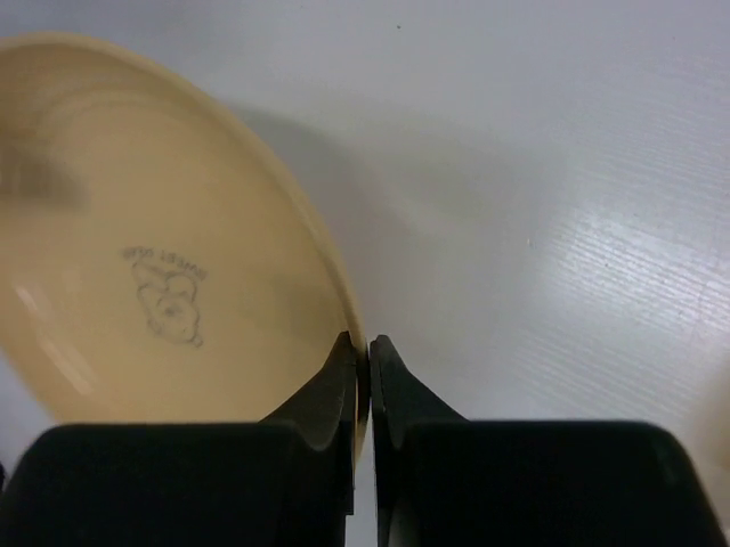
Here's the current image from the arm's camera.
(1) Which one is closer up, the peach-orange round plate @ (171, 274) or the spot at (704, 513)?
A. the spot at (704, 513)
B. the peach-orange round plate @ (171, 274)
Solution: A. the spot at (704, 513)
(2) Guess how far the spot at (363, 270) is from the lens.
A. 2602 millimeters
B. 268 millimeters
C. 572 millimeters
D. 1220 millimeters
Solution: B. 268 millimeters
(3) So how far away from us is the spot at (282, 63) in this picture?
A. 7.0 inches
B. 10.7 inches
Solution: B. 10.7 inches
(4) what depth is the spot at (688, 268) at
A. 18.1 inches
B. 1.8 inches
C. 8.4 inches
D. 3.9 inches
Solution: C. 8.4 inches
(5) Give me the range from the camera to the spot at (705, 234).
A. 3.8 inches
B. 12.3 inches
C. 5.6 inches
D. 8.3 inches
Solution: D. 8.3 inches
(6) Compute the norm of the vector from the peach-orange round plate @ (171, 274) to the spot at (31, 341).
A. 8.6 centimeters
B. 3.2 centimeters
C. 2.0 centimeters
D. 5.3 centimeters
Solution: A. 8.6 centimeters
